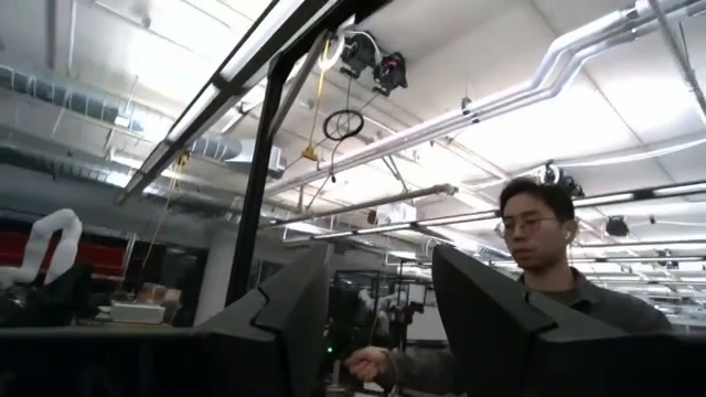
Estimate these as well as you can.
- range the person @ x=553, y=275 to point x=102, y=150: 5.2 m
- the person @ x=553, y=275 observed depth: 0.9 m
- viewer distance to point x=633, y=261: 4.4 m
